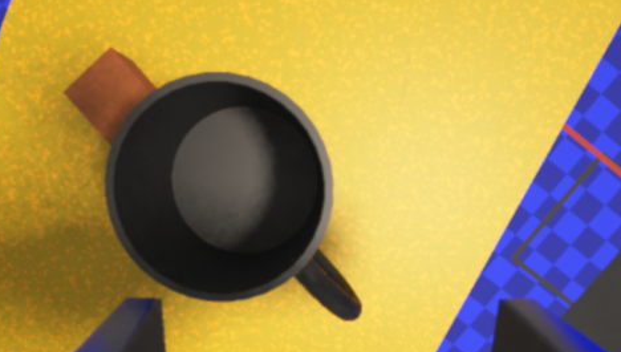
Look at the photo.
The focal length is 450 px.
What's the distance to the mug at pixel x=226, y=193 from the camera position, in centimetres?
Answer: ~22.4 centimetres
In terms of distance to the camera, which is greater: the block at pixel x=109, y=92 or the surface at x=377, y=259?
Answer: the surface at x=377, y=259
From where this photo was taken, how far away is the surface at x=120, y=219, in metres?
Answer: ~0.153 metres
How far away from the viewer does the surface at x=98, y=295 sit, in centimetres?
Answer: ~22.8 centimetres
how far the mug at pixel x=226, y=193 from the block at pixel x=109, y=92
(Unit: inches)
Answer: ~2.7 inches
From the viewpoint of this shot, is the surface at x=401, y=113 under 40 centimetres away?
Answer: yes
